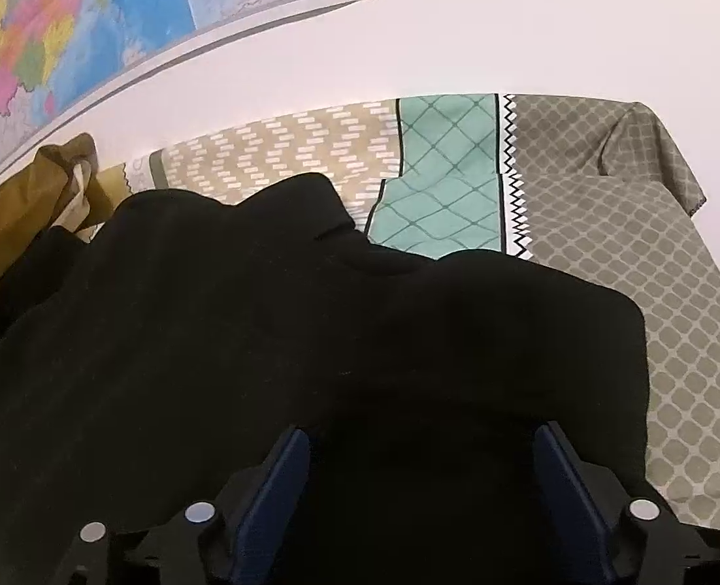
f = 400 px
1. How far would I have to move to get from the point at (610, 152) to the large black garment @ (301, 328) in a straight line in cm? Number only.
29.0
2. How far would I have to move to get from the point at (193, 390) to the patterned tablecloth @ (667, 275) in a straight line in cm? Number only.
22.4
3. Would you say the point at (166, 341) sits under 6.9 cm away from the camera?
No.
